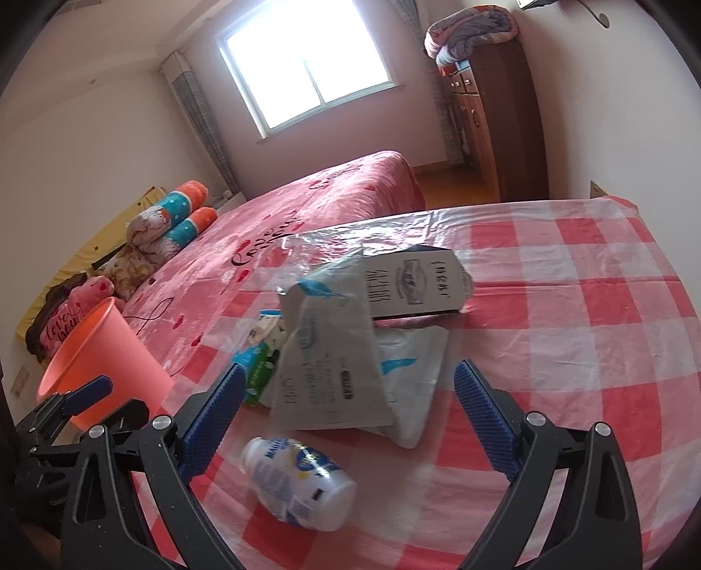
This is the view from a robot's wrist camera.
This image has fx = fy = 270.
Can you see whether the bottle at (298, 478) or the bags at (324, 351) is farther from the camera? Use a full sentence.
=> Checking the bottle at (298, 478) against the bags at (324, 351), the farther from the camera turns out to be the bags.
